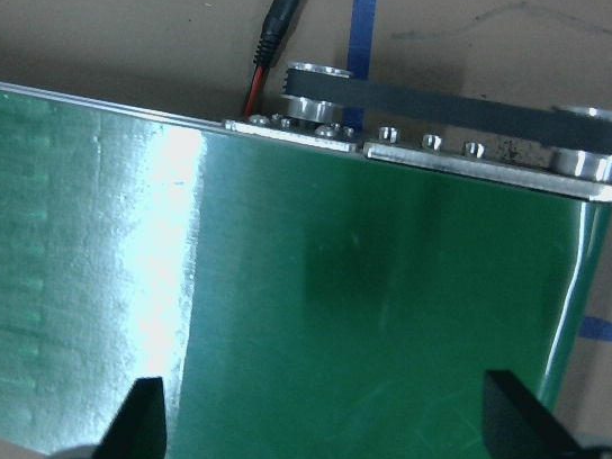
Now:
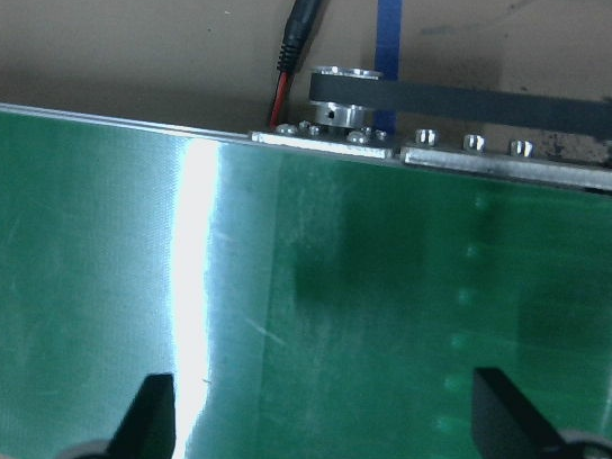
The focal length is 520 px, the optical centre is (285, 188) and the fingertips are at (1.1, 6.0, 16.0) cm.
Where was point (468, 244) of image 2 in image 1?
[422, 236]
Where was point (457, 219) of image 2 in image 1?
[413, 212]
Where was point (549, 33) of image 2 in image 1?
[510, 45]
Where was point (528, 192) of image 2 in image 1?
[478, 190]
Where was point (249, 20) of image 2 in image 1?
[229, 14]
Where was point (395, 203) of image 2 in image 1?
[357, 194]
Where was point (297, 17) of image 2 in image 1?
[275, 14]
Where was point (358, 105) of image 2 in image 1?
[328, 101]
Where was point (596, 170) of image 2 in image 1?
[540, 173]
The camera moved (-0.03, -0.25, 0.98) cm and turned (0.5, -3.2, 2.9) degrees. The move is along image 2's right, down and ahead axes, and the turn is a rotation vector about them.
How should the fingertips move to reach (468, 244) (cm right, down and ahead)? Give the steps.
Same point in image 1: (422, 236)
Lens distortion: small
With the camera's turn undone = (422, 236) rotated by (-0.5, 3.2, -2.9) degrees = (456, 234)
Disparity in x = 456 − 468 = -12 px
Pixels from centre = 456 − 285 = 171 px
Depth = (focal length × move right − pixels from centre × move ahead) / disparity = (520 × (-0.03) − 171 × 0.98) / (-12) = (-15.6 − 167.58) / (-12) = -183.18 / (-12) = 15.3 cm
Right of the camera = (x − centre x) × depth / focal length = (468 − 285) × 15.3 / 520 = 5.4 cm
Down from the camera = (y − centre y) × depth / focal length = (244 − 188) × 15.3 / 520 = 1.6 cm
Offset = (right, down, depth) − fingertips = (5.4, 1.6, 15.3) − (1.1, 6.0, 16.0) = (4.3, -4.4, -0.7) cm
Between the fingers? no
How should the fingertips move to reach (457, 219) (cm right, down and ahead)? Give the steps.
Same point in image 1: (413, 212)
Lens distortion: small
With the camera's turn undone = (413, 212) rotated by (-0.5, 3.2, -2.9) degrees = (446, 210)
Disparity in x = 446 − 457 = -11 px
Pixels from centre = 446 − 285 = 161 px
Depth = (focal length × move right − pixels from centre × move ahead) / disparity = (520 × (-0.03) − 161 × 0.98) / (-11) = (-15.6 − 157.78) / (-11) = -173.38 / (-11) = 15.8 cm
Right of the camera = (x − centre x) × depth / focal length = (457 − 285) × 15.8 / 520 = 5.2 cm
Down from the camera = (y − centre y) × depth / focal length = (219 − 188) × 15.8 / 520 = 0.9 cm
Offset = (right, down, depth) − fingertips = (5.2, 0.9, 15.8) − (1.1, 6.0, 16.0) = (4.1, -5.1, -0.2) cm
Between the fingers? no
